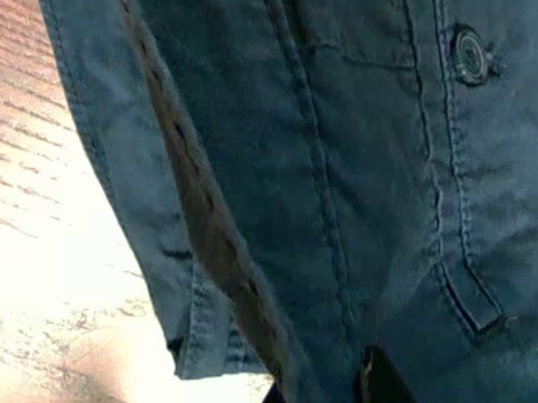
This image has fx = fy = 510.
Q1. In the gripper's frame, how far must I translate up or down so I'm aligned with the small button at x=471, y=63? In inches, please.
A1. up 1.3

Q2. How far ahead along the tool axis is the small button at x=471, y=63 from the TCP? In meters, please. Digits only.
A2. 0.123

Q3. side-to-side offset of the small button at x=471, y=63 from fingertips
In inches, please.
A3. right 2.0

